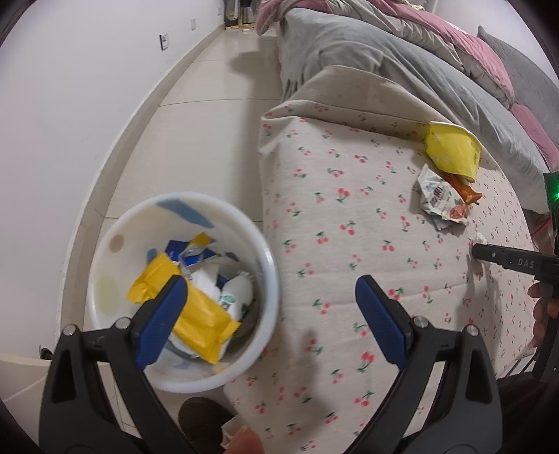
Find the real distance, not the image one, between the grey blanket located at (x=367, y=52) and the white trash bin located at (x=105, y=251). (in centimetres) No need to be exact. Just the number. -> 36
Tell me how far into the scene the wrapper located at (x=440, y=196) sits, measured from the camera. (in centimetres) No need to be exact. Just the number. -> 21
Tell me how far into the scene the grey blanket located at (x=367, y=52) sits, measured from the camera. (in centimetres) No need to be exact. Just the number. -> 18
